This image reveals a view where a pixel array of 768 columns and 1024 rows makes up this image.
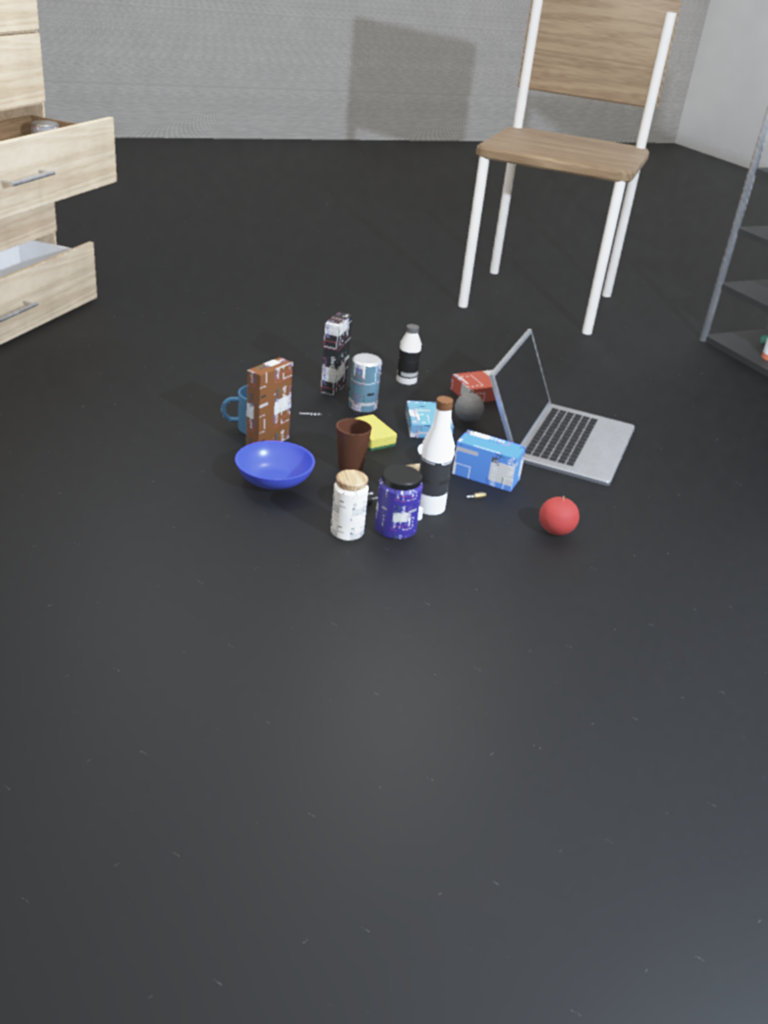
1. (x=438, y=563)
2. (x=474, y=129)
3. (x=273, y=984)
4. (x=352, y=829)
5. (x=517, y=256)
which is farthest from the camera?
(x=474, y=129)

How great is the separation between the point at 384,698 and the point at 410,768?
13.6 cm

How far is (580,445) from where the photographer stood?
2.10 meters

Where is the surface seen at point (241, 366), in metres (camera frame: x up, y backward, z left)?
(0.358, -2.316, 0.351)

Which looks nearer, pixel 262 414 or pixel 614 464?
pixel 262 414

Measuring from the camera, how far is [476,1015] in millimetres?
988

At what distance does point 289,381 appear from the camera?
1949 mm

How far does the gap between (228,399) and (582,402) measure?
0.89 metres

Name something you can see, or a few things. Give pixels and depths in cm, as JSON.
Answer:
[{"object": "box", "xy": [268, 401], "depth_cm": 191.8}, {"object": "jar", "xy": [398, 501], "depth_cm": 168.4}]

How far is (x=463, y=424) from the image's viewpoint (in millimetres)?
2164

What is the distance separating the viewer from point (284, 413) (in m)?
1.98

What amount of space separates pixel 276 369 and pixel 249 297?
91.1 cm

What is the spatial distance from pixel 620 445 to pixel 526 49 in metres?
1.39

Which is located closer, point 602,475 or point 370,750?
point 370,750

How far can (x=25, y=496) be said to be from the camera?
173.6cm

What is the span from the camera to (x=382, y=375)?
2.35 meters

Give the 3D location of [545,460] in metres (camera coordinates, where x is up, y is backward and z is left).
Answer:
(0.111, -2.028, -0.348)

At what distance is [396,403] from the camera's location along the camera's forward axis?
2.22 meters
